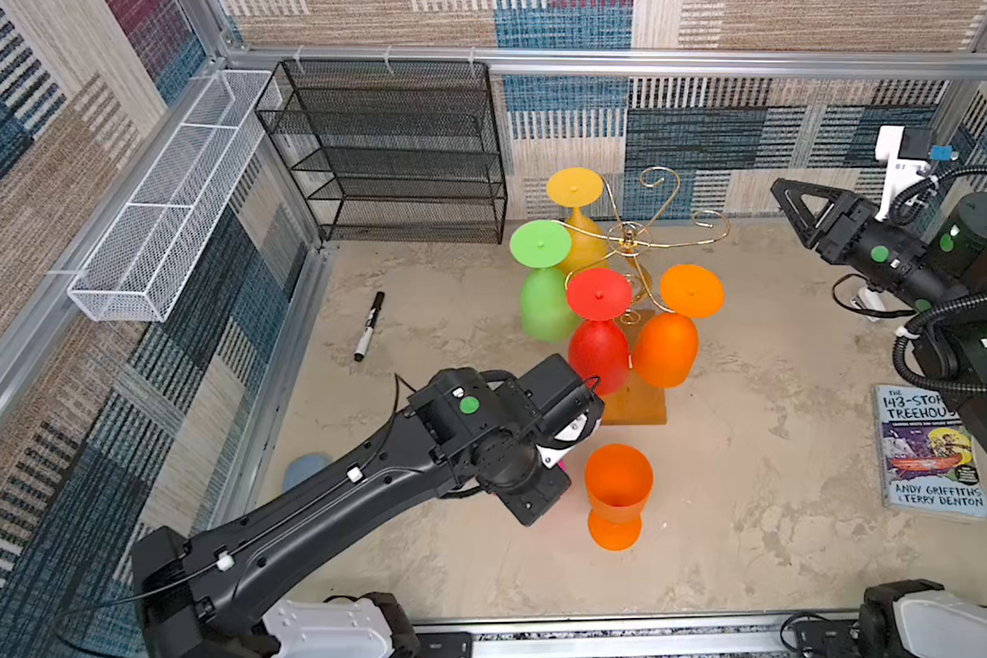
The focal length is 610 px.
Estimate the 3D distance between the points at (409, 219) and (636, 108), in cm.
51.7
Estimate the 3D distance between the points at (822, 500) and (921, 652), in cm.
27.2
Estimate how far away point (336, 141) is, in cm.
111.0
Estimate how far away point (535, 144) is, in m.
1.13
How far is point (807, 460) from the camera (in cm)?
92.3
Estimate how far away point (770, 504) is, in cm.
88.0
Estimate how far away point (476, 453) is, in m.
0.48
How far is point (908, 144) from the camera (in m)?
0.57
